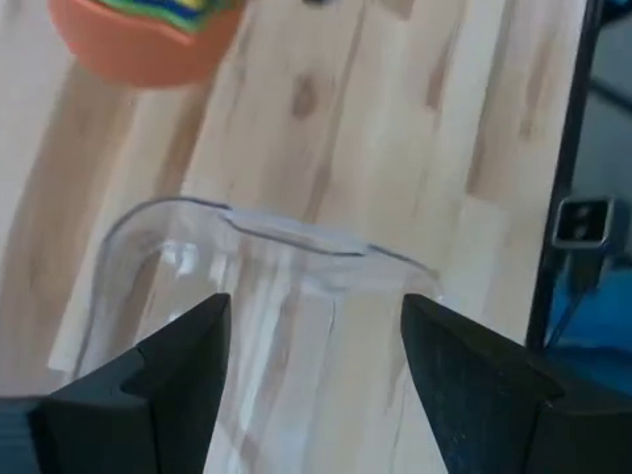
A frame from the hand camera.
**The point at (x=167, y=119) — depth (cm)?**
27.8 cm

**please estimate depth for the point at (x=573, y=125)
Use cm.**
42.6 cm

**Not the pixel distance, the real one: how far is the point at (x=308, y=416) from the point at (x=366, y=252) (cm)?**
12.8 cm

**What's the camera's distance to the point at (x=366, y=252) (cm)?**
33.1 cm

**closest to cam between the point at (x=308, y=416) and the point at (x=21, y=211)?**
the point at (x=21, y=211)

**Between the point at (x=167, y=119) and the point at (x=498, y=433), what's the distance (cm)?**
26.8 cm

